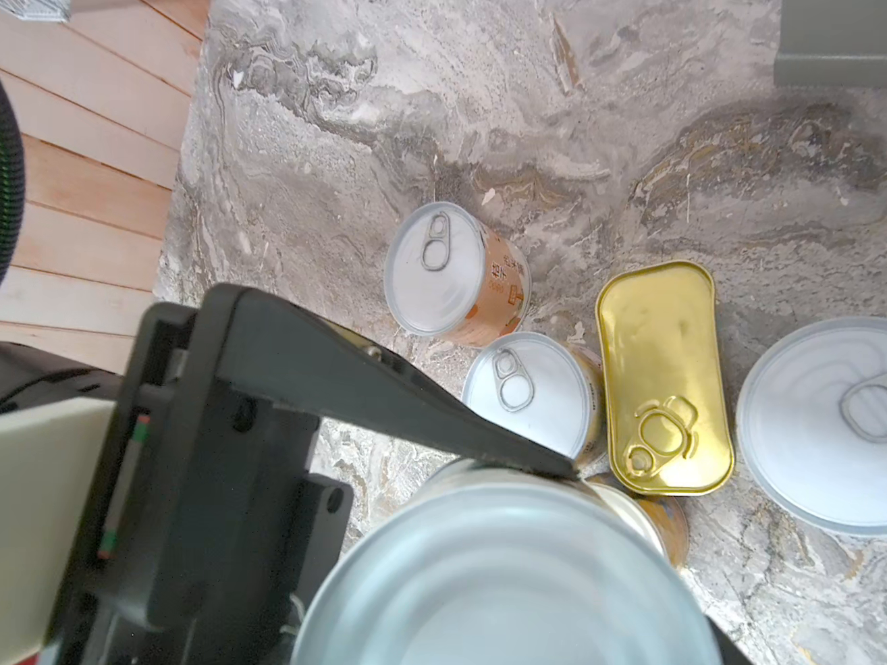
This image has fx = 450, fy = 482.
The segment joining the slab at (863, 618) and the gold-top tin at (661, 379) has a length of 0.139 meters.
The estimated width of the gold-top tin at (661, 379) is 0.053 meters.
